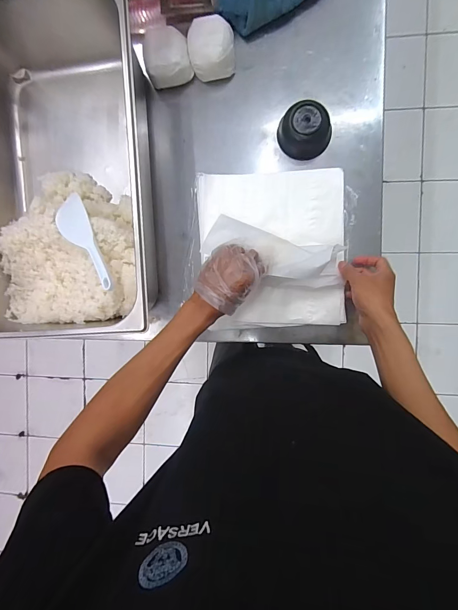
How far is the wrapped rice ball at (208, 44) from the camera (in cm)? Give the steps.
Edge pixels: (211, 15), (211, 82)
Actual size ≈ 11.8 cm
Size in pixels = 82 - 15 = 67 px
Focal length ≈ 320 px
Distance from the camera = focal length × actual size / size in pixels = 320 × 11.8 / 67 = 56.4 cm
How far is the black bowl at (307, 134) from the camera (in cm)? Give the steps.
Edge pixels: (305, 99), (305, 161)
Actual size ≈ 10.6 cm
Size in pixels = 161 - 99 = 62 px
Distance from the camera = focal length × actual size / size in pixels = 320 × 10.6 / 62 = 54.7 cm
